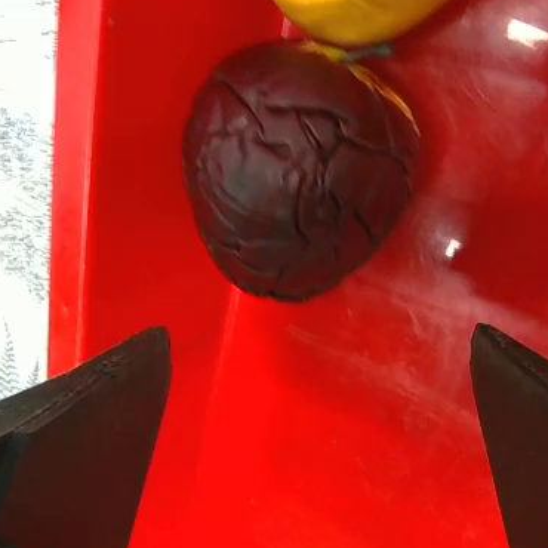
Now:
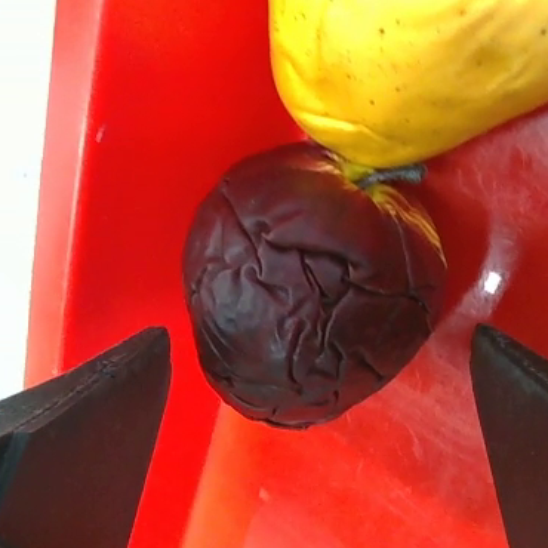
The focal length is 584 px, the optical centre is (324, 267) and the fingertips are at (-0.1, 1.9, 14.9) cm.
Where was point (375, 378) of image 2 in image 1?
[367, 237]
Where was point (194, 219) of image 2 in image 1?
[191, 107]
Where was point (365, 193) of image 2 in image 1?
[345, 66]
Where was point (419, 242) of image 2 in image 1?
[395, 111]
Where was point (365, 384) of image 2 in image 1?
[359, 242]
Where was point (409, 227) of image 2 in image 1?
[385, 98]
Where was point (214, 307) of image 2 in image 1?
[220, 174]
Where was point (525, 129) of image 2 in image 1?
[477, 7]
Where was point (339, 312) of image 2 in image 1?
[335, 163]
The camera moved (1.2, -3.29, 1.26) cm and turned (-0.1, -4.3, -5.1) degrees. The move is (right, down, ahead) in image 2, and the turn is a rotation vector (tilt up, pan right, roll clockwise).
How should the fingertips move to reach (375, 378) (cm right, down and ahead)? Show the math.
Same point in image 1: (367, 237)
Lens distortion: small
Without the rotation = (367, 237) rotated by (0.1, 4.3, 5.1) degrees = (414, 242)
Shift in y = 242 - 378 = -136 px
Pixels from centre = 242 - 267 = -25 px
Depth = (focal length × move down - pixels from centre × move ahead) / shift = (584 × (-3.29) - (-25) × 1.26) / (-136) = (-1921.36 - (-31.5)) / (-136) = -1889.86 / (-136) = 13.9 cm
Right of the camera = (x - centre x) × depth / focal length = (375 - 324) × 13.9 / 584 = 1.2 cm
Down from the camera = (y - centre y) × depth / focal length = (378 - 267) × 13.9 / 584 = 2.6 cm
Offset = (right, down, depth) - fingertips = (1.2, 2.6, 13.9) - (-0.1, 1.9, 14.9) = (1.3, 0.7, -1.0) cm
If I closed now, would that point be between the fingertips? yes
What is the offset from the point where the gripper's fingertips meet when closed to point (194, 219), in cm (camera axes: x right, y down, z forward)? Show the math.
Same point in image 1: (191, 107)
Lens distortion: small
Without the rotation = (191, 107) rotated by (0.1, 4.3, 5.1) degrees = (251, 99)
Shift in y = 99 - 219 = -120 px
Pixels from centre = 99 - 267 = -168 px
Depth = (focal length × move down - pixels from centre × move ahead) / shift = (584 × (-3.29) - (-168) × 1.26) / (-120) = (-1921.36 - (-211.68)) / (-120) = -1709.68 / (-120) = 14.2 cm
Right of the camera = (x - centre x) × depth / focal length = (194 - 324) × 14.2 / 584 = -3.2 cm
Down from the camera = (y - centre y) × depth / focal length = (219 - 267) × 14.2 / 584 = -1.2 cm
Offset = (right, down, depth) - fingertips = (-3.2, -1.2, 14.2) - (-0.1, 1.9, 14.9) = (-3.1, -3.1, -0.7) cm
If I closed now, would that point be between the fingertips? no
